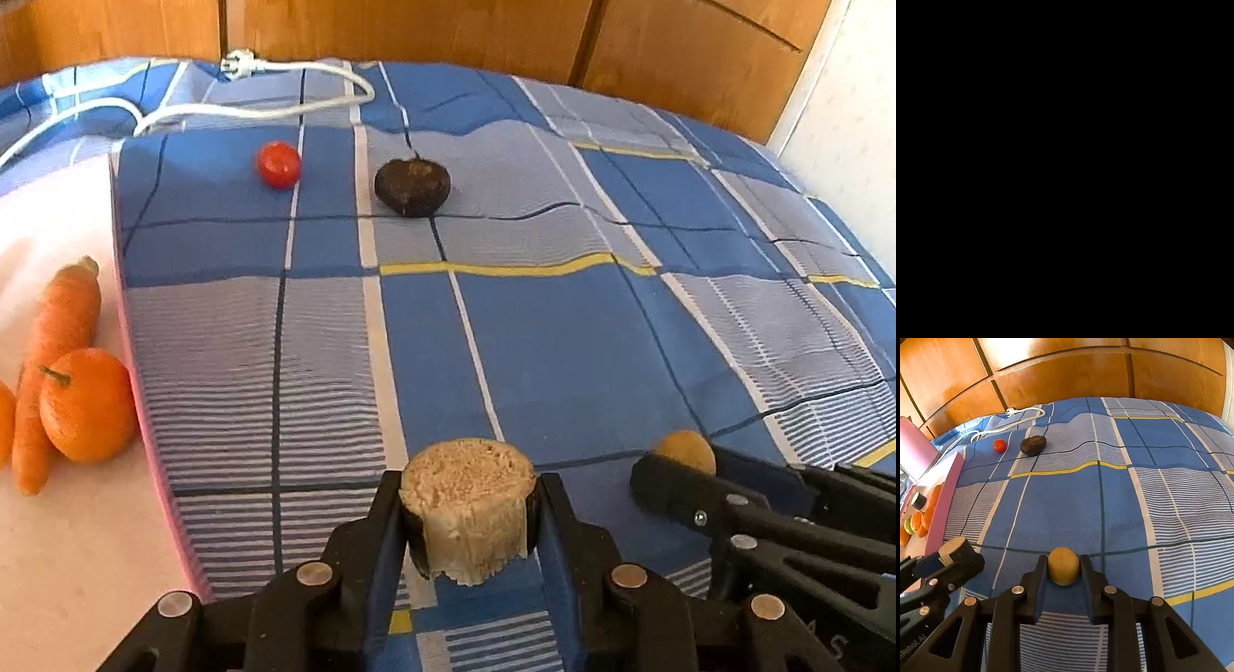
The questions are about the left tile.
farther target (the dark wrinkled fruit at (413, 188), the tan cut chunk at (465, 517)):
the dark wrinkled fruit
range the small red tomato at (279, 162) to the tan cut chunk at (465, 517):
9.0 in
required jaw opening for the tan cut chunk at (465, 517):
1.1 in
